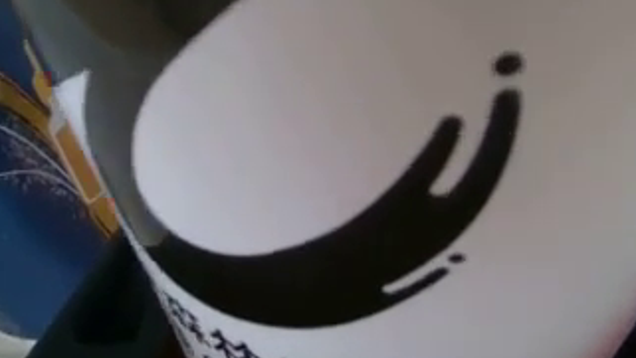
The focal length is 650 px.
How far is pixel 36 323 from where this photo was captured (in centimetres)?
15.6

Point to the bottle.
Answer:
[456, 175]

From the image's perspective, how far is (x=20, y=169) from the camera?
0.408 feet

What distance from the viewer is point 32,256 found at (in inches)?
5.48

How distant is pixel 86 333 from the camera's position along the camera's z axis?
0.278 ft
